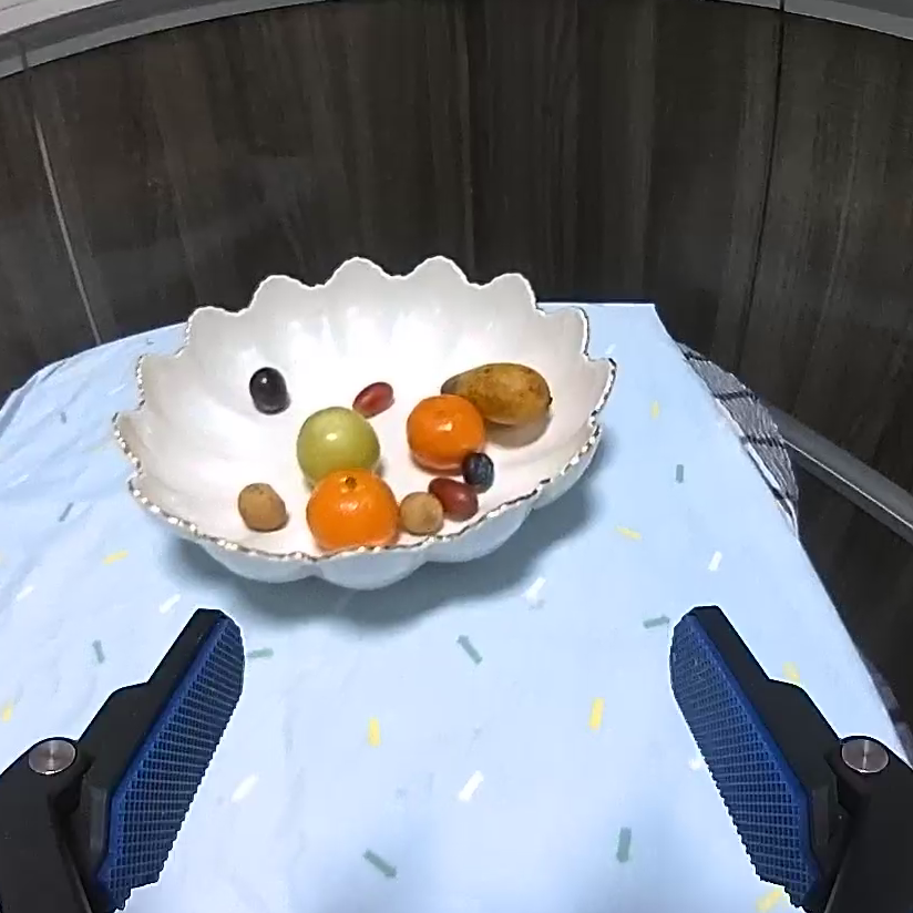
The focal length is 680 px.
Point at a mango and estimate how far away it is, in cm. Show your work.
Pixel: (502, 392)
Edges: (444, 390), (550, 398)
Span in pixels = √((550 - 444)² + (398 - 390)²) = 106 px
Real span ≈ 6.6 cm
Depth = focal length · real span / span in pixels = 680 · 6.6 / 106 = 42.3 cm
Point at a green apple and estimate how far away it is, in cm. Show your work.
Pixel: (338, 442)
Edges: (296, 455), (375, 433)
Span in pixels = √((375 - 296)² + (455 - 433)²) = 82 px
Real span ≈ 4.6 cm
Depth = focal length · real span / span in pixels = 680 · 4.6 / 82 = 38.1 cm
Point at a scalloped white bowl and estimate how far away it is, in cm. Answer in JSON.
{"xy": [225, 390], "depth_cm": 45.0}
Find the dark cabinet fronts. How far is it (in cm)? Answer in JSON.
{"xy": [668, 168], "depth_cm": 51.4}
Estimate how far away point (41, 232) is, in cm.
52.1
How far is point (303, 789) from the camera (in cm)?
25.6
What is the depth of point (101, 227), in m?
0.56
